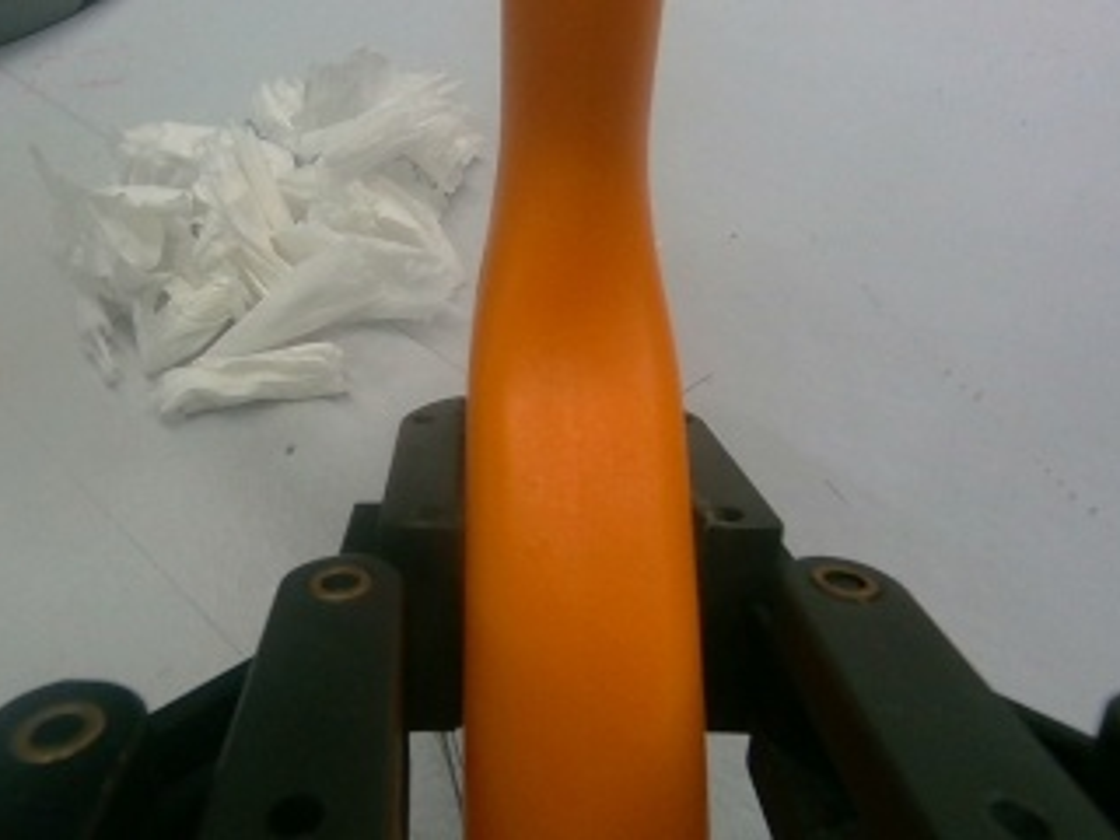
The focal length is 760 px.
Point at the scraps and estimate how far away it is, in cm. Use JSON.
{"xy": [264, 264], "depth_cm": 21.6}
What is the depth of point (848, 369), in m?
0.195
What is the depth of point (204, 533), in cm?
19.6
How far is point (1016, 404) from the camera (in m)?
0.185
